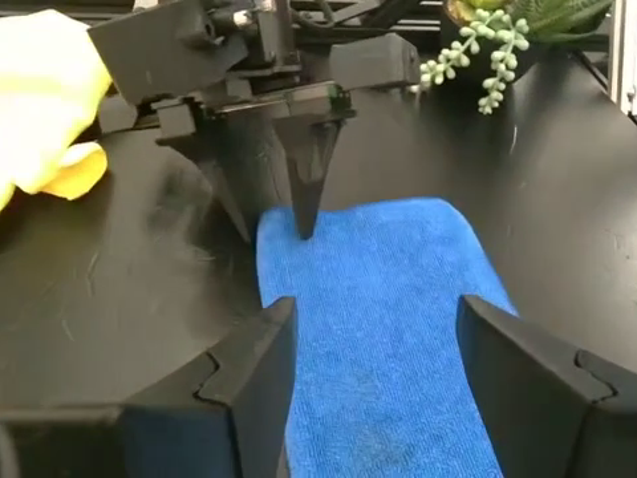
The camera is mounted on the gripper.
<question>Nearer to camera: point (287, 442), or point (366, 246)? Reply in plain English.</question>
<answer>Point (287, 442).</answer>
<question>Point (335, 344) is less than 420 millimeters from camera, true? Write 1 for yes and 0 for no.</question>
<answer>1</answer>
<question>What's the camera-distance offset of point (633, 259) beyond point (319, 432), in mm? Reply in plain English.</question>
<answer>Approximately 75 millimeters.</answer>
<question>What's the distance from my viewpoint to point (508, 283), in mm? Reply in plain English.</question>
<answer>Its depth is about 265 millimeters.</answer>
<question>depth from camera for point (406, 84)
Measure in mm. Reply in plain English.</question>
<answer>The depth is 204 millimeters.</answer>
<question>How far does point (633, 259) sit from point (366, 246), in mm? Reply in plain English.</question>
<answer>Estimated: 186 millimeters.</answer>
<question>Say how far point (406, 84) is from point (319, 432). Measure in mm. Reply in plain English.</question>
<answer>Best guess: 173 millimeters.</answer>
